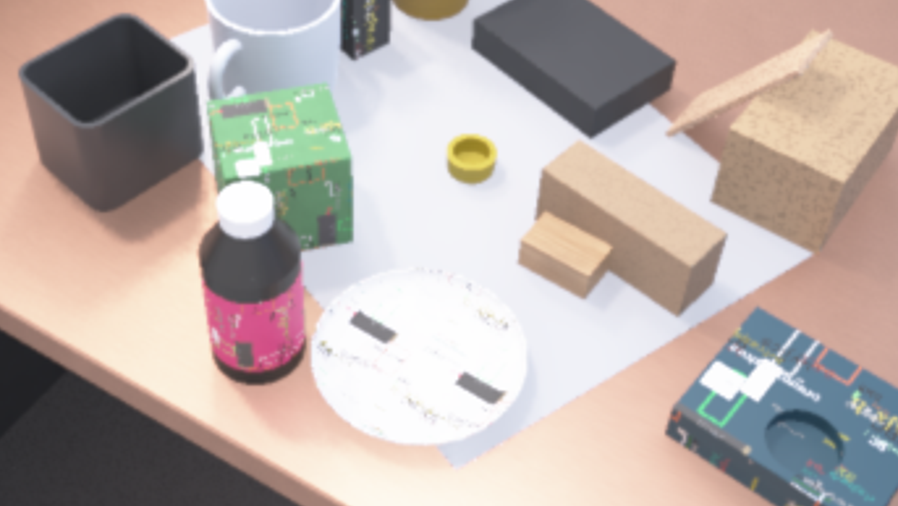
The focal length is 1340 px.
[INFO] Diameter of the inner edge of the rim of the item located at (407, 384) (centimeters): 13 cm
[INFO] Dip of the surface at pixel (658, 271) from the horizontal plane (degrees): 90 degrees
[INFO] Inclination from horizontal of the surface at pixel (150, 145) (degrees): 90 degrees
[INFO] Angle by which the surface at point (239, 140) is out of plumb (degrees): 90 degrees
